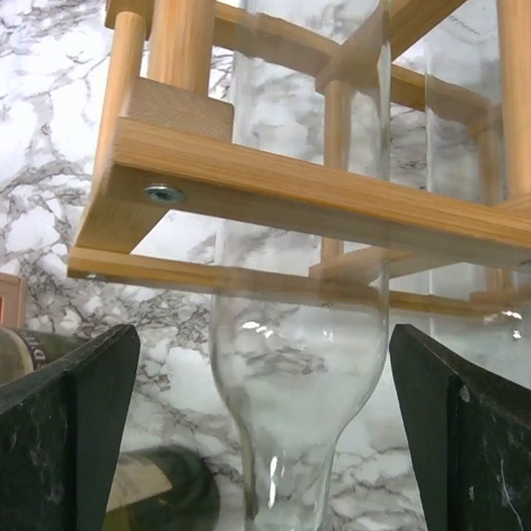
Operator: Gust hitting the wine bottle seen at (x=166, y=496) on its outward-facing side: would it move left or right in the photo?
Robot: right
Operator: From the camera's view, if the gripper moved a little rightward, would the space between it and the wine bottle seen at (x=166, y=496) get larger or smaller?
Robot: larger
